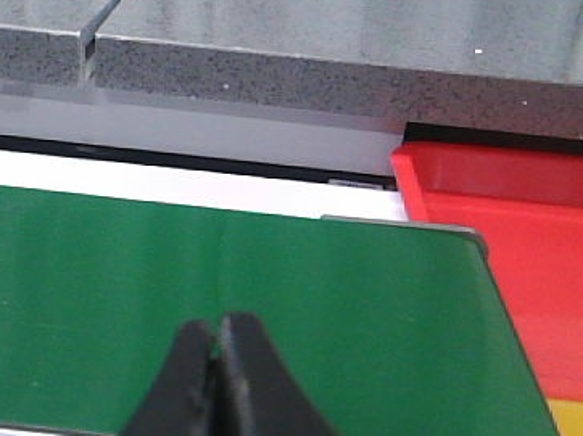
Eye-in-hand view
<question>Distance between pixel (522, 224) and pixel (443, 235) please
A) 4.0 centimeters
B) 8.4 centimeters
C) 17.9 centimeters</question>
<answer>C)</answer>
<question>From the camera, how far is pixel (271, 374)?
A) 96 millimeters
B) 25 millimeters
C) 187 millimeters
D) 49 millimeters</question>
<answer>A)</answer>
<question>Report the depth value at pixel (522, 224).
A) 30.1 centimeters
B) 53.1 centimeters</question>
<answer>B)</answer>
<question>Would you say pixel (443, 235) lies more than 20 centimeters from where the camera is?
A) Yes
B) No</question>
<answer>A)</answer>
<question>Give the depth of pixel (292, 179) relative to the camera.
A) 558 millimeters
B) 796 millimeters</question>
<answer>A)</answer>
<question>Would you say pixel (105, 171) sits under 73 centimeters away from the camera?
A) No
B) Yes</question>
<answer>B)</answer>
